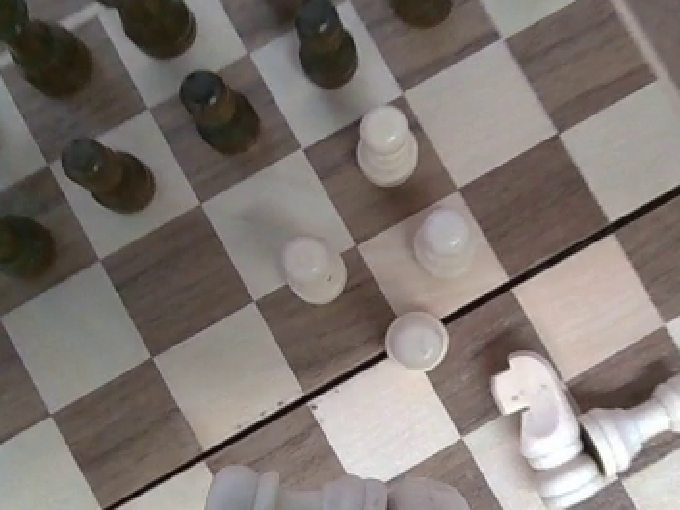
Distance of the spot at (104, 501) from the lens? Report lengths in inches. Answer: 7.8
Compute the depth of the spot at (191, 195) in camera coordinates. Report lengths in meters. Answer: 0.208
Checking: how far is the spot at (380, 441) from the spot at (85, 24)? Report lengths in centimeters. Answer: 13.7
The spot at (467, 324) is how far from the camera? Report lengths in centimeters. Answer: 19.4
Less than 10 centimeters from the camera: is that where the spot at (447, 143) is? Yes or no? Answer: no
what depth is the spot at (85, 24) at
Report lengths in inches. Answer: 8.6
